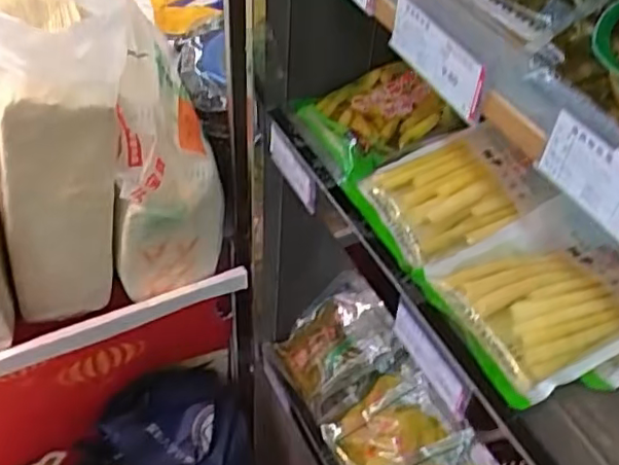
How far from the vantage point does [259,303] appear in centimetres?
108.3

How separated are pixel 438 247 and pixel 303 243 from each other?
41.3 cm

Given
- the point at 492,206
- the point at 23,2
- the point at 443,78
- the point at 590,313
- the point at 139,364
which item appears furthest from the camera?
the point at 139,364

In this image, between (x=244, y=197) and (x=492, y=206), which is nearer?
(x=492, y=206)

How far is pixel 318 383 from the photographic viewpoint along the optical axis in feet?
3.21

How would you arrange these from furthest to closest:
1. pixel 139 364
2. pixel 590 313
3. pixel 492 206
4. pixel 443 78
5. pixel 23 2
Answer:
pixel 139 364, pixel 23 2, pixel 492 206, pixel 590 313, pixel 443 78

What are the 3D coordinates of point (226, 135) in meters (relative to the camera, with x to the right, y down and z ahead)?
(-0.113, -0.133, 0.884)

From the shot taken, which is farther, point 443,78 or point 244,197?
point 244,197

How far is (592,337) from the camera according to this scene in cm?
51.0

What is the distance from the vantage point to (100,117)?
2.175 feet

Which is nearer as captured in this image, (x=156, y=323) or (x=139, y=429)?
(x=156, y=323)

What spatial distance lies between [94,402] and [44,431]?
0.09 m

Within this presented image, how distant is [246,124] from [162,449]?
552 millimetres

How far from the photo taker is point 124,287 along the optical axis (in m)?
0.86

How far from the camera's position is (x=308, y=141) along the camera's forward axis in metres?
0.69

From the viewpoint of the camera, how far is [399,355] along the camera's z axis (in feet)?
3.35

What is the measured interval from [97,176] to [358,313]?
462mm

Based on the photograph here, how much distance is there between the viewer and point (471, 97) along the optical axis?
391mm

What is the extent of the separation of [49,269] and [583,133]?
681 millimetres

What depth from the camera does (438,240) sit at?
23.33 inches

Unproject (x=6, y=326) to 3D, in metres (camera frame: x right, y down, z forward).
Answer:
(-0.371, 0.115, 0.791)

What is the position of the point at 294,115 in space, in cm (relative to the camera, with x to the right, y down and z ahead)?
(-1.7, -13.2, 73.2)

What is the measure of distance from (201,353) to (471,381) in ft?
2.16
